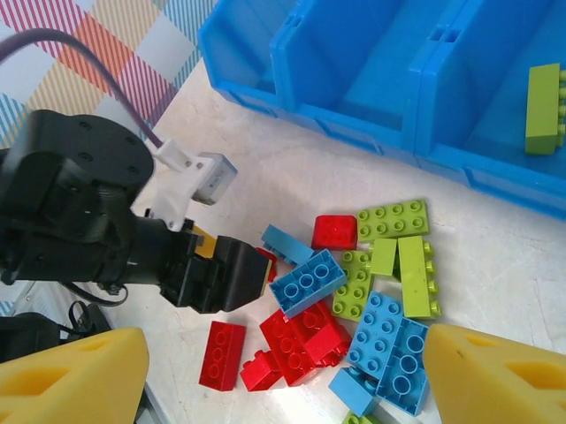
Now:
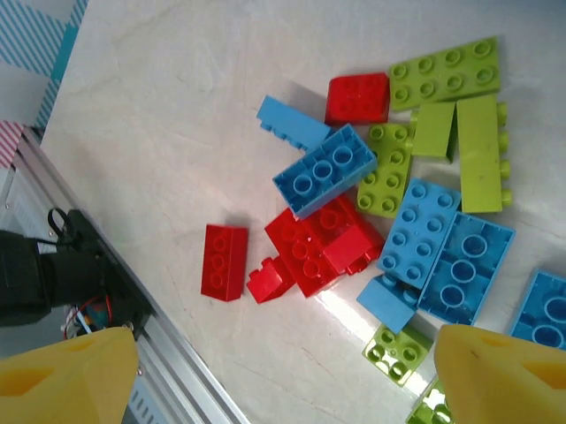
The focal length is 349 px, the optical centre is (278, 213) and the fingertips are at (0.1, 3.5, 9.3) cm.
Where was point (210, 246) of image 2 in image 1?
[213, 340]
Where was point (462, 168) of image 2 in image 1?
[403, 284]
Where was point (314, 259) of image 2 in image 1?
[297, 353]
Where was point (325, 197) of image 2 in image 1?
[307, 301]
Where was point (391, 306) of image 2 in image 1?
[355, 392]
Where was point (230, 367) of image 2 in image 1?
out of view
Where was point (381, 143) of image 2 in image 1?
[350, 264]
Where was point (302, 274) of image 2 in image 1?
[287, 365]
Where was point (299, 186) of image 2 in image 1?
[288, 292]
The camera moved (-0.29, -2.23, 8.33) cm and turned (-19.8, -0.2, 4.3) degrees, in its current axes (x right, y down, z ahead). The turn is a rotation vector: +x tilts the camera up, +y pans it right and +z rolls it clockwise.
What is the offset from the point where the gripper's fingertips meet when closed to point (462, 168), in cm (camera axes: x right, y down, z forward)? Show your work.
Same point in image 1: (403, 284)
Lens distortion: small
Without the rotation = (403, 284) rotated by (19.8, 0.2, -4.3) degrees = (404, 153)
Parallax in x = 404 - 462 = -58 px
Pixels from centre = 404 - 278 = 126 px
Depth = (focal length * move right - pixels from centre * move ahead) / parallax = (349 * (-0.29) - 126 * 8.33) / (-58) = (-101.21 - 1049.58) / (-58) = -1150.79 / (-58) = 19.8 cm
Right of the camera = (x - centre x) * depth / focal length = (462 - 278) * 19.8 / 349 = 10.4 cm
Down from the camera = (y - centre y) * depth / focal length = (168 - 213) * 19.8 / 349 = -2.6 cm
From the fingertips = (right, down, depth) - fingertips = (10.4, -2.6, 19.8) - (0.1, 3.5, 9.3) = (10.3, -6.1, 10.5) cm
Is that point where the fingertips would close? no
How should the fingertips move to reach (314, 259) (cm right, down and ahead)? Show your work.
Same point in image 1: (297, 353)
Lens distortion: small
Without the rotation = (297, 353) rotated by (19.8, 0.2, -4.3) degrees = (302, 224)
Parallax in y = 224 - 259 = -35 px
Pixels from centre = 224 - 213 = 11 px
Depth = (focal length * move down - pixels from centre * move ahead) / parallax = (349 * (-2.23) - 11 * 8.33) / (-35) = (-778.27 - 91.63) / (-35) = -869.9 / (-35) = 24.9 cm
Right of the camera = (x - centre x) * depth / focal length = (314 - 278) * 24.9 / 349 = 2.6 cm
Down from the camera = (y - centre y) * depth / focal length = (259 - 213) * 24.9 / 349 = 3.3 cm
From the fingertips = (right, down, depth) - fingertips = (2.6, 3.3, 24.9) - (0.1, 3.5, 9.3) = (2.5, -0.2, 15.6) cm
Is that point where the fingertips would close? no
